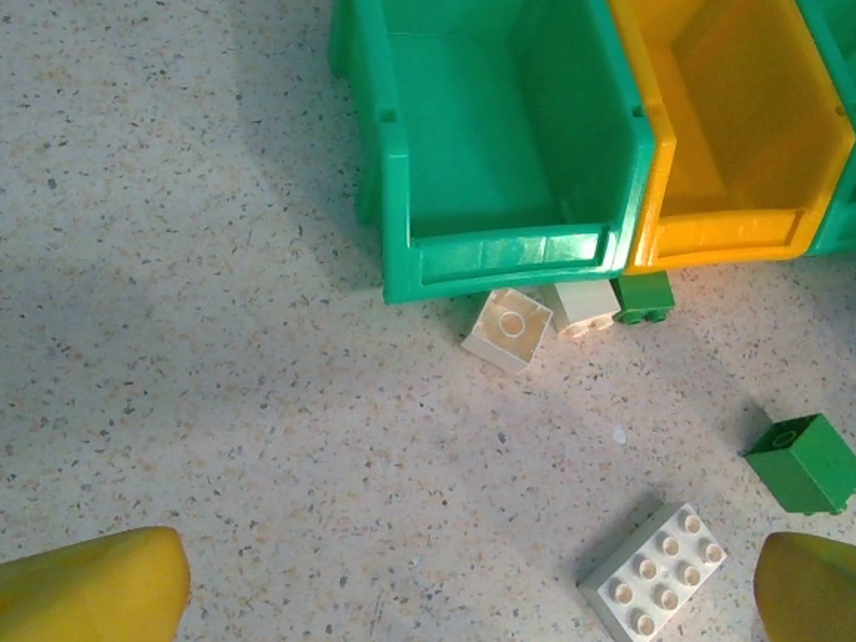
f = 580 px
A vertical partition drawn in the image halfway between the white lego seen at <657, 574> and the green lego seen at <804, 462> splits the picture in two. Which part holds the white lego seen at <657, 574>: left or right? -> left
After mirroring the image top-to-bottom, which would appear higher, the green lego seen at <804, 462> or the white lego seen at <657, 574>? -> the white lego
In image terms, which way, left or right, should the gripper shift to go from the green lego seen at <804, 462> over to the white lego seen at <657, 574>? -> left
